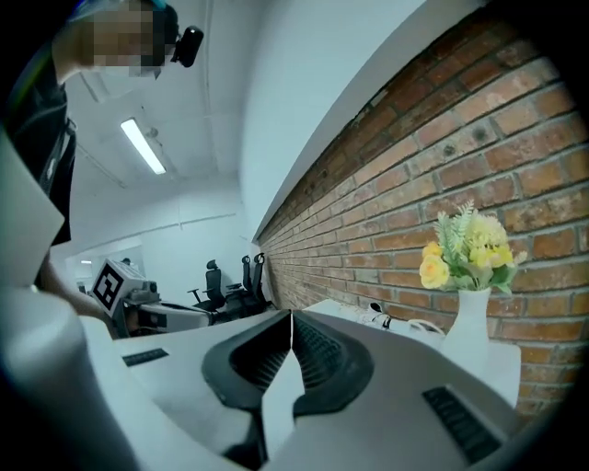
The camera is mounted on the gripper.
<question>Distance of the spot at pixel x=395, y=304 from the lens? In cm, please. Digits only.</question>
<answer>37.1</answer>
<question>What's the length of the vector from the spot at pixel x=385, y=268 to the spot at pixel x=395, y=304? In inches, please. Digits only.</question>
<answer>4.9</answer>
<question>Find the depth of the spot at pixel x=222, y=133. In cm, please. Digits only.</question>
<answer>176.0</answer>
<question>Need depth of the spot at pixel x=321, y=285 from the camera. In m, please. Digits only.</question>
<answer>0.796</answer>
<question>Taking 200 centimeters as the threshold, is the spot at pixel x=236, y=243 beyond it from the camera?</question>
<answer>yes</answer>
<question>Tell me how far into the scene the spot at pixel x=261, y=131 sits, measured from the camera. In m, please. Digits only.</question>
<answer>0.855</answer>
